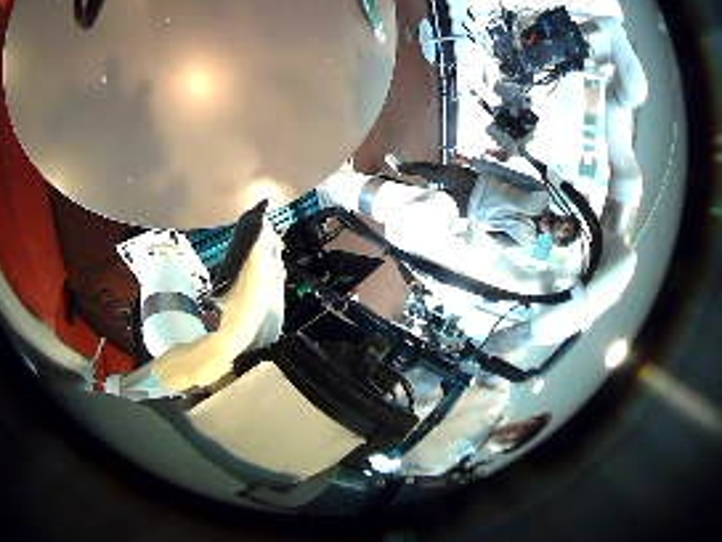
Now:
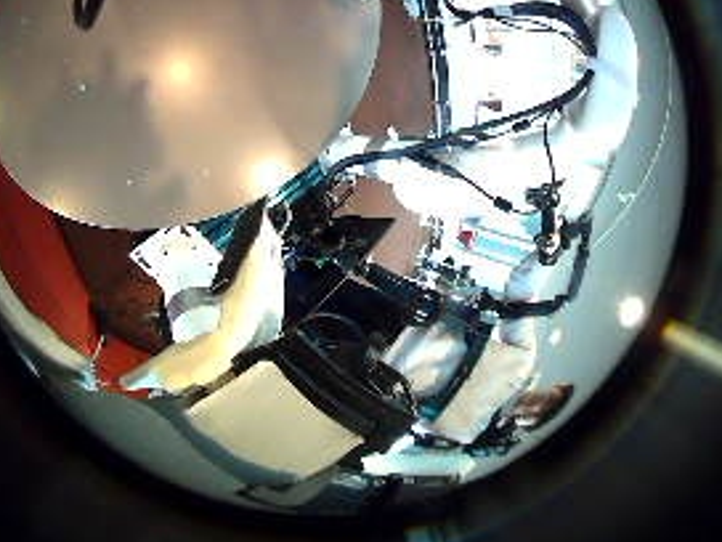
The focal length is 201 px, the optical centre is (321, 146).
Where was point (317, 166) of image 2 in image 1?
[313, 196]
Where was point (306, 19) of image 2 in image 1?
[323, 54]
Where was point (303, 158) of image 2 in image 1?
[305, 182]
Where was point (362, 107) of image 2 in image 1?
[365, 145]
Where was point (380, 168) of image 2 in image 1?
[374, 210]
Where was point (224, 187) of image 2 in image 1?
[219, 200]
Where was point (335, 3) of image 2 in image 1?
[352, 42]
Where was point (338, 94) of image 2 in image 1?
[344, 128]
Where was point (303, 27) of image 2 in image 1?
[320, 61]
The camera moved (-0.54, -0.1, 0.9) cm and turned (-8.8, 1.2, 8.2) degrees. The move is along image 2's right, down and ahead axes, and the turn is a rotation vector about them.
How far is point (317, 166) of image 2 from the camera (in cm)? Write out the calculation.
In image 1: (313, 196)
Lens distortion: small
With the camera's turn undone = (313, 196) rotated by (8.8, -1.2, -8.2) degrees = (314, 165)
Shift in x = 314 - 317 = -3 px, too small to triangulate
Depth: about 52.0 cm
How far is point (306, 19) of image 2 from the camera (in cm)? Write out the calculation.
In image 1: (323, 54)
Lens distortion: too large to triangulate
Depth: about 33.2 cm
